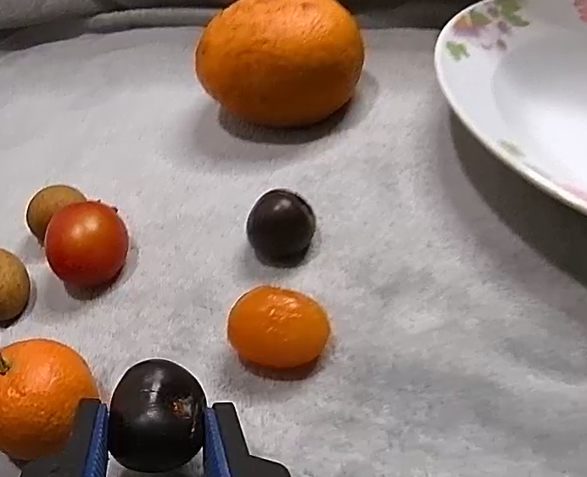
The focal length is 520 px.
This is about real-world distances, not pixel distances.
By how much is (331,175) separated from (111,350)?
0.107 metres

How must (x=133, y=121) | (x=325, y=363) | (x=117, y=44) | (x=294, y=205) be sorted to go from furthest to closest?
1. (x=117, y=44)
2. (x=133, y=121)
3. (x=294, y=205)
4. (x=325, y=363)

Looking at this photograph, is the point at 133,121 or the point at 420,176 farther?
the point at 133,121

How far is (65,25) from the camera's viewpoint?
37.5 cm

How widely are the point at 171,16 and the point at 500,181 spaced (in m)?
0.257

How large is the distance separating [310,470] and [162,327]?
71 millimetres

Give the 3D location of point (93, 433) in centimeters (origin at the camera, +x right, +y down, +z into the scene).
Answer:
(-4.0, 4.1, 9.7)

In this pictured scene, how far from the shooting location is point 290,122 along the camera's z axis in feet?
0.732

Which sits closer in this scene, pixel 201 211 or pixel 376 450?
pixel 376 450

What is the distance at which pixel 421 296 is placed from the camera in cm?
16.1

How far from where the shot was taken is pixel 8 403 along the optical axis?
117 mm

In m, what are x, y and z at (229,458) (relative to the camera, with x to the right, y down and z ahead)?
(-0.011, 0.043, 0.095)

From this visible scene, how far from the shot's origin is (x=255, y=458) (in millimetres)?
96

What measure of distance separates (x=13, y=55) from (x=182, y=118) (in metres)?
0.245

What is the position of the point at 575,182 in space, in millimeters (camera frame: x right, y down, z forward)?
(107, -22, 174)

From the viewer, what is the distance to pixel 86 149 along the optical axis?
25.2cm

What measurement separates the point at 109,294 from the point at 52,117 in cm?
16.0

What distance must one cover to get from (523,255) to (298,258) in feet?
0.259

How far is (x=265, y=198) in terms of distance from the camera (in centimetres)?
17.6

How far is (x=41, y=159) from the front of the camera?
0.254m

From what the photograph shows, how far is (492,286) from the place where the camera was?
0.160 meters

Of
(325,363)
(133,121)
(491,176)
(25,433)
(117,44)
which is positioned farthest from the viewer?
(117,44)
